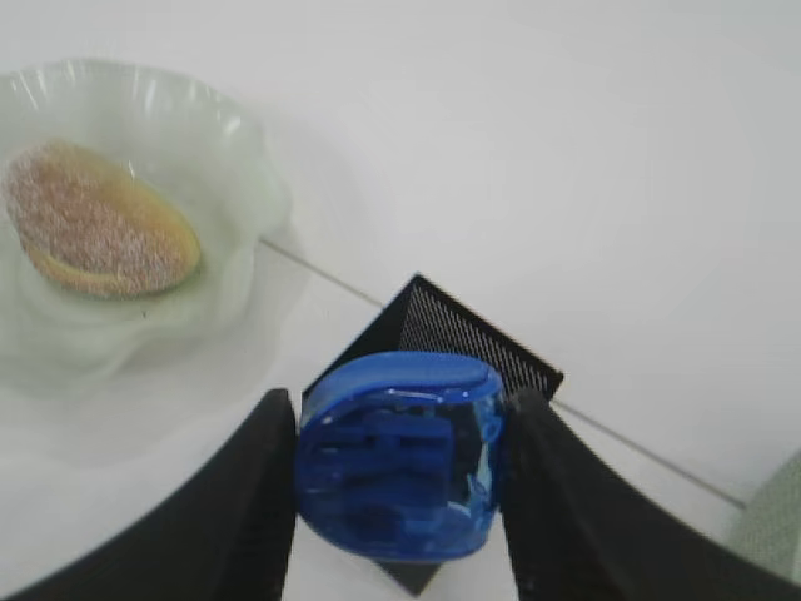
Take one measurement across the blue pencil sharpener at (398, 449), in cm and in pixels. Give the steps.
True size ~ 3.9 cm
Opposite edges: (390, 559), (406, 352)
Size in pixels = sqrt((406 - 390)**2 + (559 - 352)**2) = 208 px
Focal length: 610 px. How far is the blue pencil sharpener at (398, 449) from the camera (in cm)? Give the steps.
Distance = focal length * true size / size in pixels = 610 * 3.9 / 208 = 11.4 cm
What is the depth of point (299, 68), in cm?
49.4
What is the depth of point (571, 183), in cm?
45.5
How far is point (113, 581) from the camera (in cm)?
6.3
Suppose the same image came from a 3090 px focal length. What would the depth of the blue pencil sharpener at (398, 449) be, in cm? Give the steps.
Distance = focal length * true size / size in pixels = 3090 * 3.9 / 208 = 57.9 cm
